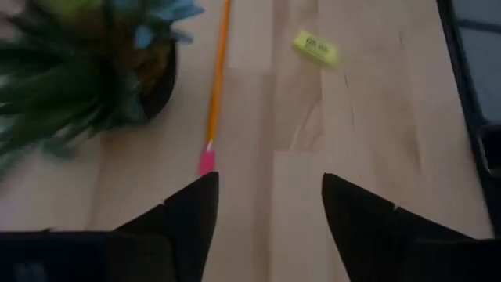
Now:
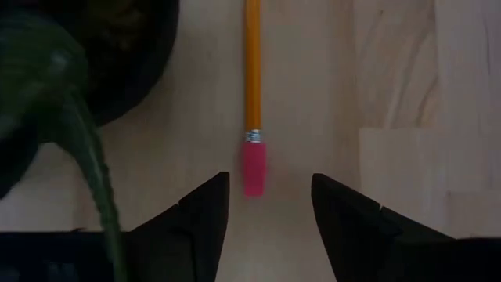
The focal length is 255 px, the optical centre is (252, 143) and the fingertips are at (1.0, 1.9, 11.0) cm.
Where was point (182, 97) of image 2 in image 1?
[172, 122]
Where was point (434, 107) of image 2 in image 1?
[320, 142]
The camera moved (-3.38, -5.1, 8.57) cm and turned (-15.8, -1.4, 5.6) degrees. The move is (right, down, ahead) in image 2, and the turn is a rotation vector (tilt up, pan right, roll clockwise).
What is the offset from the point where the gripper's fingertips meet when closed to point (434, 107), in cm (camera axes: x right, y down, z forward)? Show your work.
Same point in image 1: (320, 142)
Lens distortion: small
Corrected for the turn = (320, 142) rotated by (15.8, 1.4, -5.6) degrees = (326, 62)
Shift in x = 326 - 434 = -108 px
Pixels from centre = 326 - 252 = 74 px
Depth = (focal length · move right - pixels from centre · move ahead) / shift = (255 · (-3.38) - 74 · 8.57) / (-108) = (-861.9 - 634.18) / (-108) = -1496.08 / (-108) = 13.9 cm
Right of the camera ≈ 10.1 cm
Down from the camera ≈ -2.0 cm
Offset = (right, down, depth) - fingertips = (10.1, -2.0, 13.9) - (1.0, 1.9, 11.0) = (9.1, -3.9, 2.9) cm
Between the fingers? no
